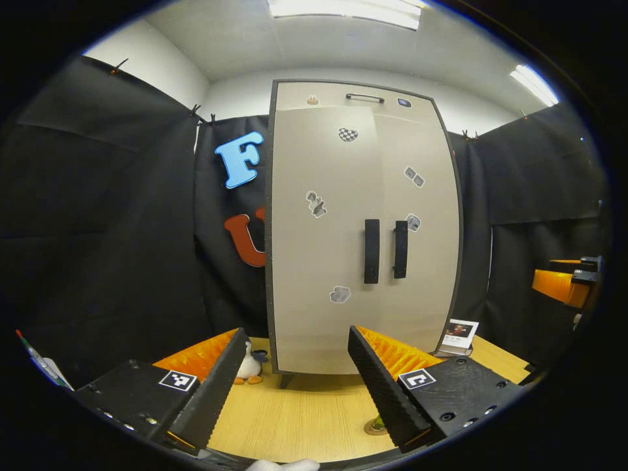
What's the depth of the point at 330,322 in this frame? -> About 44.9 cm.
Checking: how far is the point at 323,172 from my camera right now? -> It's 43.7 cm away.
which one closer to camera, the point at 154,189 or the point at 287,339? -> The nearer one is the point at 287,339.
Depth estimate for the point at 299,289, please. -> It's about 44.4 cm away.
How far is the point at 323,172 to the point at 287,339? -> Just about 44.7 cm.
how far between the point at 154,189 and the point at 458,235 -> Around 109.6 cm.
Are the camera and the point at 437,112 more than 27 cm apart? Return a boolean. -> True
